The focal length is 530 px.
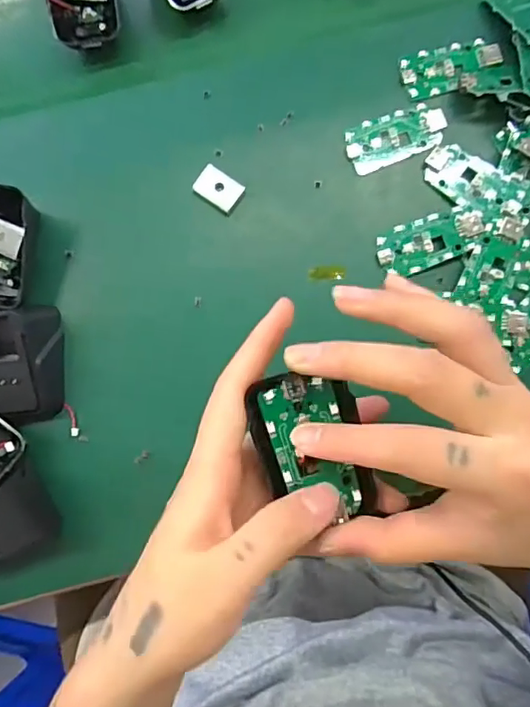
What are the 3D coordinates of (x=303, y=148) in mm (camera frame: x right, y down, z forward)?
(25, -132, 339)

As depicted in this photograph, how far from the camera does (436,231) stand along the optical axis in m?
0.329

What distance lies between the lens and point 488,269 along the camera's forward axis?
1.066ft

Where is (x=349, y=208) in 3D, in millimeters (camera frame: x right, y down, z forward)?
(54, -93, 338)

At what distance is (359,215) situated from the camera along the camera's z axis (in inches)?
13.26

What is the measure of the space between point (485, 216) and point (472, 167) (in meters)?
0.034

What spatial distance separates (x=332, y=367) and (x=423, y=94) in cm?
24.0

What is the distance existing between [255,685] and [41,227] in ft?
1.030

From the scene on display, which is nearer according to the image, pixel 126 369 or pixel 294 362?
pixel 294 362

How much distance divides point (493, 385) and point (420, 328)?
34 millimetres

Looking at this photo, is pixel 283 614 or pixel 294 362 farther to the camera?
pixel 283 614

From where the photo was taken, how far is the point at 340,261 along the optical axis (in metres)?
0.335

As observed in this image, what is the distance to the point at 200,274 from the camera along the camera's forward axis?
0.332 m

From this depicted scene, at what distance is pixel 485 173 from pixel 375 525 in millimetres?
239

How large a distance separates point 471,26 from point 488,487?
31.5 centimetres

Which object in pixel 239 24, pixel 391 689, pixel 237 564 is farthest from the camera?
pixel 239 24

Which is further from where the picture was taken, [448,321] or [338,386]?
[338,386]

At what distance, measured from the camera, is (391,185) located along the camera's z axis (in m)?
0.337

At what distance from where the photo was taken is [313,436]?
213 mm

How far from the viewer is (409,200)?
33.5 centimetres

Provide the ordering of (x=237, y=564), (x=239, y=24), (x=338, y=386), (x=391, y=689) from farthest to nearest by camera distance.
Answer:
(x=239, y=24)
(x=391, y=689)
(x=338, y=386)
(x=237, y=564)

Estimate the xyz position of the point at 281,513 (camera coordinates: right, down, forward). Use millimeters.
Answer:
(6, 62, 203)

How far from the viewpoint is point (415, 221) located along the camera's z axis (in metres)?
0.332
